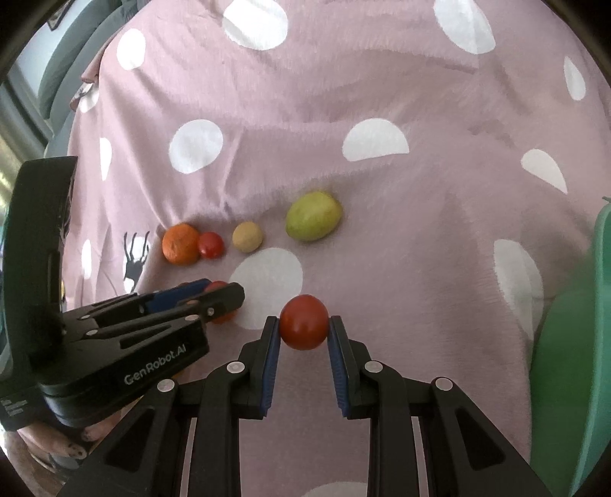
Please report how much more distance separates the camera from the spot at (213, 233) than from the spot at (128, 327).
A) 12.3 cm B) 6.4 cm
A
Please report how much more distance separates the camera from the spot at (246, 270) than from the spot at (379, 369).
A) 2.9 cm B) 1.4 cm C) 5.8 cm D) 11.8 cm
D
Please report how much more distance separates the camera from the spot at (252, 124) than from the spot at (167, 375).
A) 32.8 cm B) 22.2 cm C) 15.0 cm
C
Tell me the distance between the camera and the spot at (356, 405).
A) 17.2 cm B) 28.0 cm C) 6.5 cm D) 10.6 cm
C
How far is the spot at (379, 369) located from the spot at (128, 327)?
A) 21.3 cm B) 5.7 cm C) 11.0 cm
C
